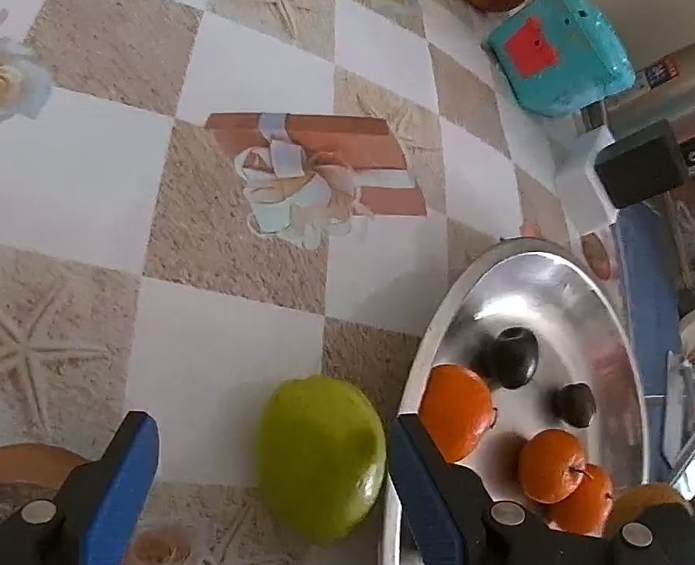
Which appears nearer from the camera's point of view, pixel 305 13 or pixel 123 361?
pixel 123 361

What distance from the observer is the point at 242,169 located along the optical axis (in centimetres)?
16.4

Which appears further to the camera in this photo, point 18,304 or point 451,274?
point 451,274

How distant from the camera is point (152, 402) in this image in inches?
4.98

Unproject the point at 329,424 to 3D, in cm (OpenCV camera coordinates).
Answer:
(-0.4, 4.1, 13.2)

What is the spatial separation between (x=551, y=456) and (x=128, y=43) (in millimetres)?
252

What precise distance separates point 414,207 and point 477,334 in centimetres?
6.5

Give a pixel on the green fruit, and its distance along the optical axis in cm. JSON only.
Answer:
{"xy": [322, 458], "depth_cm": 12.7}

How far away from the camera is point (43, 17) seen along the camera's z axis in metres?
0.13

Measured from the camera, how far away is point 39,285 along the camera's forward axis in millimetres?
114

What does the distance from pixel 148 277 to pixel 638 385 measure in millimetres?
288

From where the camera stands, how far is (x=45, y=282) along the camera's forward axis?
11.6 centimetres

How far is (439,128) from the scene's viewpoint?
0.24 metres

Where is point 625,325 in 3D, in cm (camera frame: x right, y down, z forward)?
(23.0, 3.3, 33.5)

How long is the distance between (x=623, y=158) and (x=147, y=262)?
304mm

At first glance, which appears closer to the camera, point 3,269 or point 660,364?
point 3,269

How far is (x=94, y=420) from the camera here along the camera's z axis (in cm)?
11.5

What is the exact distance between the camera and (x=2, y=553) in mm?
48
